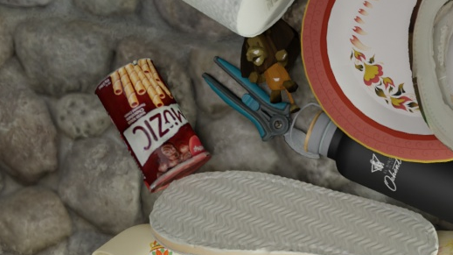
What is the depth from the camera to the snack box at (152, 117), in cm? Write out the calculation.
Edge pixels: (120, 67), (181, 178)
Real span across the line of sight: about 12.9 cm
Span in pixels = sqrt((181 - 120)^2 + (178 - 67)^2) = 127 px
Focal length: about 800 px
Depth = focal length * real span / span in pixels = 800 * 12.9 / 127 = 81.3 cm
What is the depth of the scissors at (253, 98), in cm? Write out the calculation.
Edge pixels: (202, 76), (294, 136)
Real span across the line of sight: about 11.2 cm
Span in pixels = sqrt((294 - 202)^2 + (136 - 76)^2) = 110 px
Depth = focal length * real span / span in pixels = 800 * 11.2 / 110 = 81.5 cm
